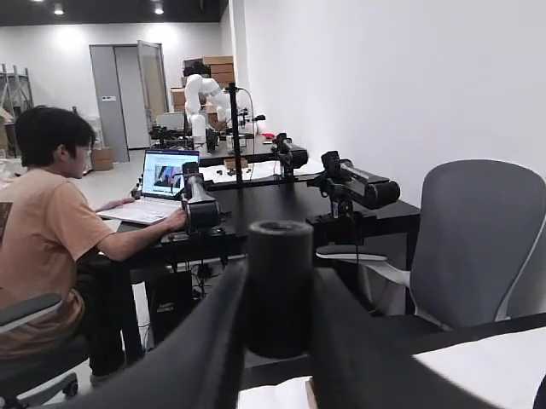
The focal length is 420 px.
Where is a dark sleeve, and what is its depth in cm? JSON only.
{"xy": [277, 247], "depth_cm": 10.8}
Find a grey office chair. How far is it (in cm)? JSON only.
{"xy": [486, 247], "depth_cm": 113.2}
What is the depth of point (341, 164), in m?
1.517
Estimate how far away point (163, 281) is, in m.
1.968
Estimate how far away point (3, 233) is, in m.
1.290
